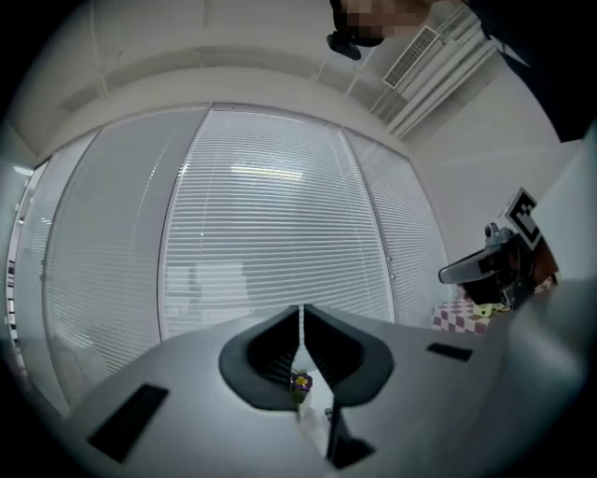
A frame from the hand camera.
Estimate the camera's range to the point at (275, 300). Use a full sentence.
Answer:
Along the camera's viewing axis, the point at (275, 300) is 48.1 centimeters out.
Estimate the camera's range to the point at (320, 273). Use a full sentence.
Answer:
Along the camera's viewing axis, the point at (320, 273) is 57.1 centimeters out.
Estimate the camera's range to the point at (263, 163). Use a full sentence.
Answer:
Along the camera's viewing axis, the point at (263, 163) is 63.1 centimeters out.
